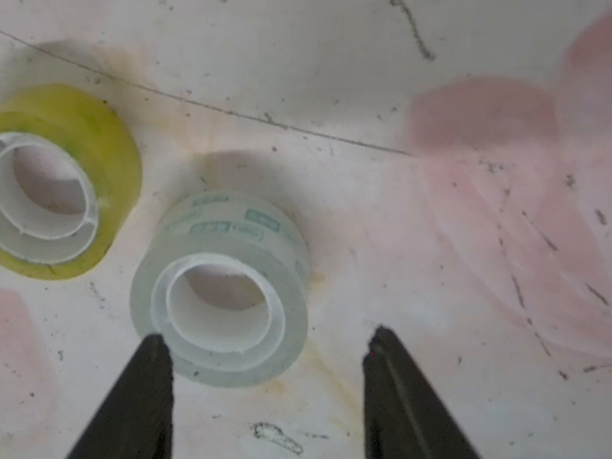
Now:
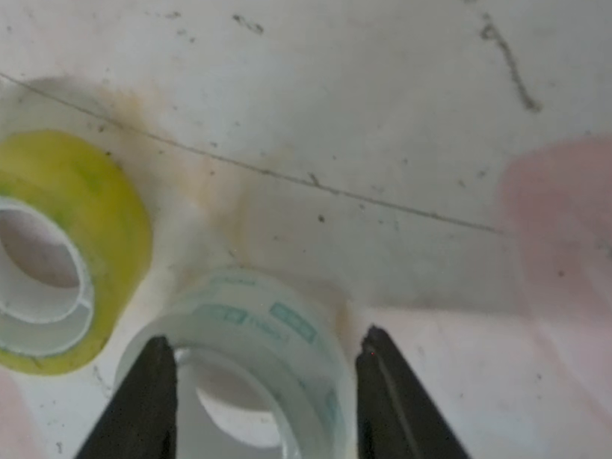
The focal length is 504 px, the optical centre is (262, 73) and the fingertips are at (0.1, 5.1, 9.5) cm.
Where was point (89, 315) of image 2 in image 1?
[93, 231]
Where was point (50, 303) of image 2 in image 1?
[60, 224]
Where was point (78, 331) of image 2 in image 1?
[84, 243]
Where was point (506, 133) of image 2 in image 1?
[410, 77]
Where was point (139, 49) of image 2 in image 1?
[128, 16]
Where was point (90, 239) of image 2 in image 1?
[94, 169]
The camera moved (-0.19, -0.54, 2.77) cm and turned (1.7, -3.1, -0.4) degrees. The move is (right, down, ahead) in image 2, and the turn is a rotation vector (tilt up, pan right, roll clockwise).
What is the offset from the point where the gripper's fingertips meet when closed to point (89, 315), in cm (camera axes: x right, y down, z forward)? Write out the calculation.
In image 1: (93, 231)
Lens distortion: small
Without the rotation = (93, 231) rotated by (-1.7, 3.1, 0.4) degrees = (120, 244)
Parallax in y = 244 − 315 = -71 px
Pixels from centre = 244 − 73 = 171 px
Depth = (focal length × move down − pixels from centre × move ahead) / parallax = (504 × (-0.54) − 171 × 2.77) / (-71) = (-272.16 − 473.67) / (-71) = -745.83 / (-71) = 10.5 cm
Right of the camera ≈ -3.6 cm
Down from the camera ≈ 4.7 cm
Offset = (right, down, depth) − fingertips = (-3.6, 4.7, 10.5) − (0.1, 5.1, 9.5) = (-3.7, -0.4, 1.0) cm
If I closed now, would that point be between the fingertips? maybe
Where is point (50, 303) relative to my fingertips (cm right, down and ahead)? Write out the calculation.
In image 1: (60, 224)
Lens distortion: small
Without the rotation = (60, 224) rotated by (-1.7, 3.1, 0.4) degrees = (88, 236)
Parallax in y = 236 − 303 = -67 px
Pixels from centre = 236 − 73 = 163 px
Depth = (focal length × move down − pixels from centre × move ahead) / parallax = (504 × (-0.54) − 163 × 2.77) / (-67) = (-272.16 − 451.51) / (-67) = -723.67 / (-67) = 10.8 cm
Right of the camera ≈ -4.6 cm
Down from the camera ≈ 4.6 cm
Offset = (right, down, depth) − fingertips = (-4.6, 4.6, 10.8) − (0.1, 5.1, 9.5) = (-4.7, -0.5, 1.3) cm
If I closed now, would that point be between the fingertips? maybe
